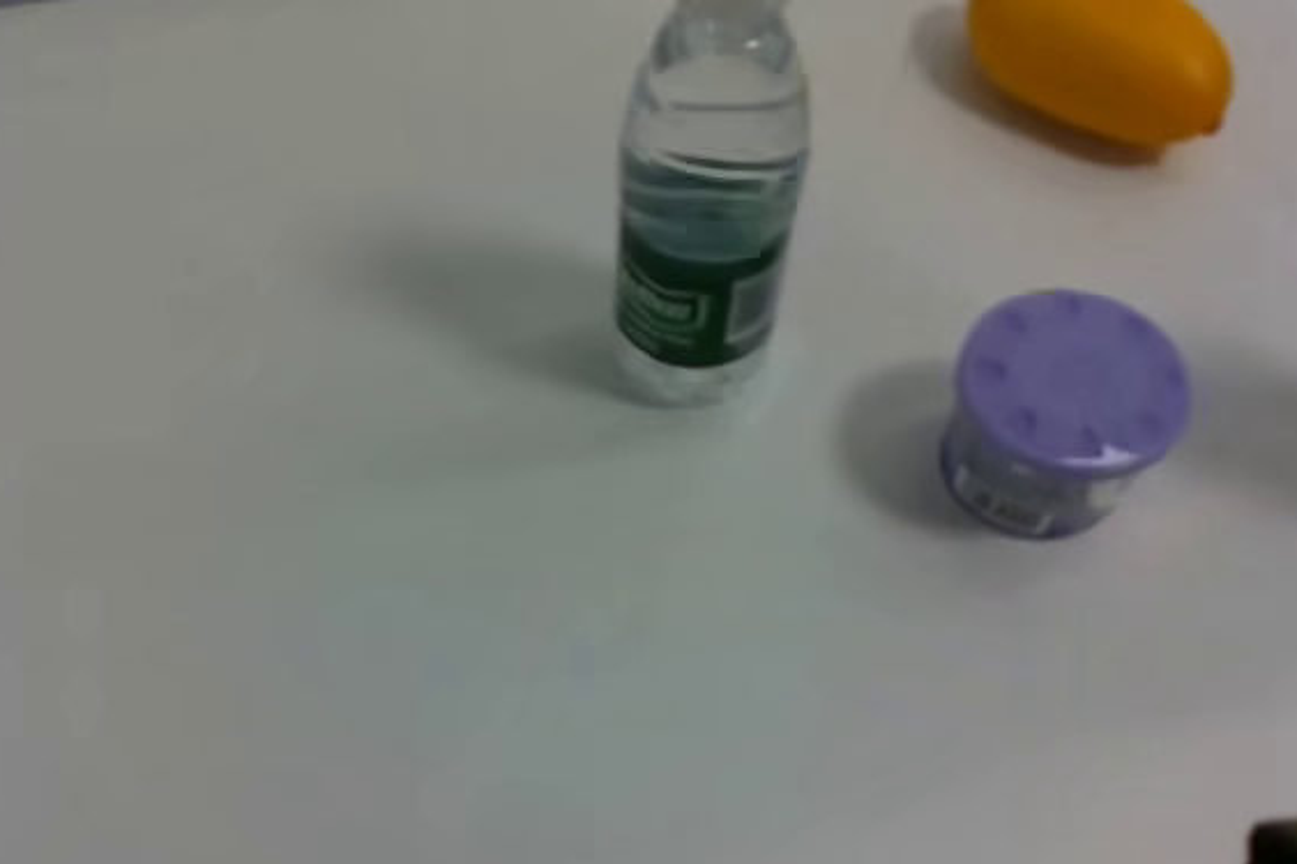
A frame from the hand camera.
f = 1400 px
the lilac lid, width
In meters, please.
about 0.076 m

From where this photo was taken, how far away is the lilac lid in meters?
about 0.468 m

